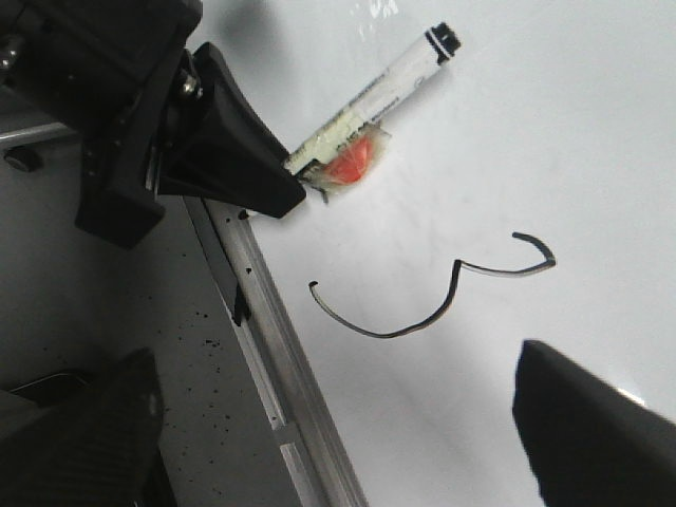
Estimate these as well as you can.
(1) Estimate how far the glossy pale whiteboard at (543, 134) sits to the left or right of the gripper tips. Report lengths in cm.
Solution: Just about 8.7cm to the right.
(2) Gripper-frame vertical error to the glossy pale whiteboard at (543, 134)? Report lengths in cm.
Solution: Move 3.6cm up.
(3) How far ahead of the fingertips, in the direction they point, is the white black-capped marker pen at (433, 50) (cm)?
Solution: 13.6cm forward.
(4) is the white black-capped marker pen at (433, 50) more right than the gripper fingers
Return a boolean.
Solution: True
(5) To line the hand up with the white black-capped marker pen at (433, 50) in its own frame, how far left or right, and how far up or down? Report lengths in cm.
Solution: You'd move 4.0cm to the right and 7.0cm up.
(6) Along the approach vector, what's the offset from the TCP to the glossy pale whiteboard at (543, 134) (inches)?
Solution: Estimated 4.9in.
